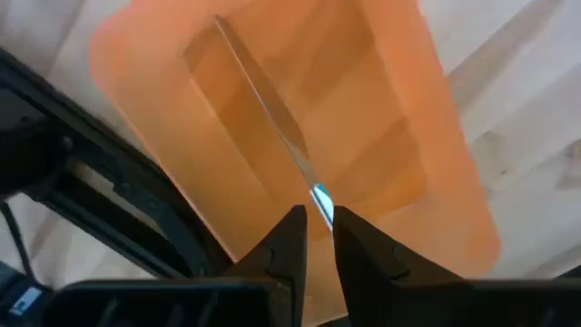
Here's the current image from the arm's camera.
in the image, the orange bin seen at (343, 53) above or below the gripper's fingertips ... Above.
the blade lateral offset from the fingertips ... 22 mm left.
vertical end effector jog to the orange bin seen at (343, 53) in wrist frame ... 59 mm up.
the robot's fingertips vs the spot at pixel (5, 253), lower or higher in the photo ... Higher.
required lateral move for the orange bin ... Right.
